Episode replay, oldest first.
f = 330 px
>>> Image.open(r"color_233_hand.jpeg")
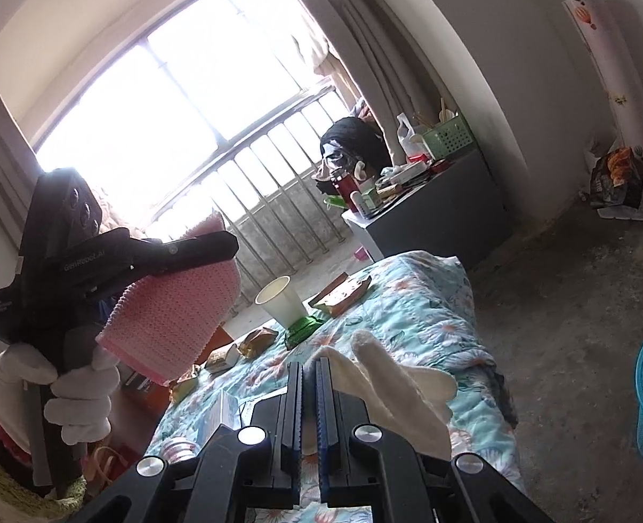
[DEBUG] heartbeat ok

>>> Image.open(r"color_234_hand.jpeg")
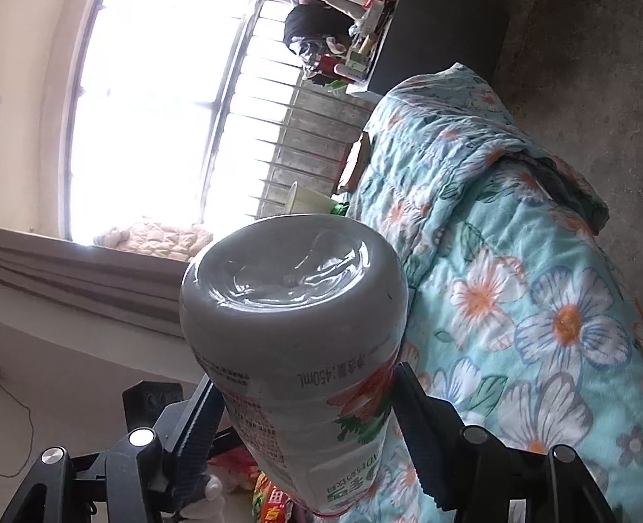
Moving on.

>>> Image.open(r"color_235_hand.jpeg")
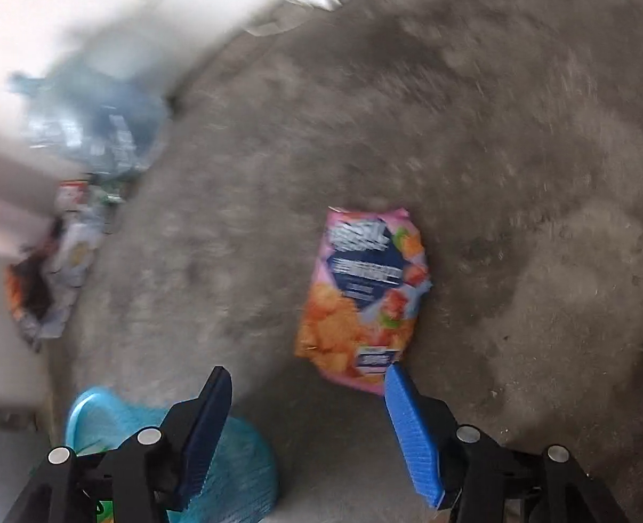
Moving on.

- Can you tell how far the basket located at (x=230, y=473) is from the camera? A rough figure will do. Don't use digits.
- Twenty-eight centimetres
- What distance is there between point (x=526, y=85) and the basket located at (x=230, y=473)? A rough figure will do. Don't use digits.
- Sixty centimetres
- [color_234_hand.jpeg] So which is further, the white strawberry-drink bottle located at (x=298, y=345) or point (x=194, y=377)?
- Point (x=194, y=377)
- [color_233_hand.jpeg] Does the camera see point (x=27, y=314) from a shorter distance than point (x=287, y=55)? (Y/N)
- Y
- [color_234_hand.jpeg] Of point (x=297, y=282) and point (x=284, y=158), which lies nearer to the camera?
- Point (x=297, y=282)
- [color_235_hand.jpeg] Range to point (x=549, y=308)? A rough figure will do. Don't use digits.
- Twenty-seven centimetres
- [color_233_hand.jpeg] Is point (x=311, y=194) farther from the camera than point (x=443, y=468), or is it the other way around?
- Point (x=311, y=194)
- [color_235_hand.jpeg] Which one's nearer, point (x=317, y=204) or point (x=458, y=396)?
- Point (x=458, y=396)
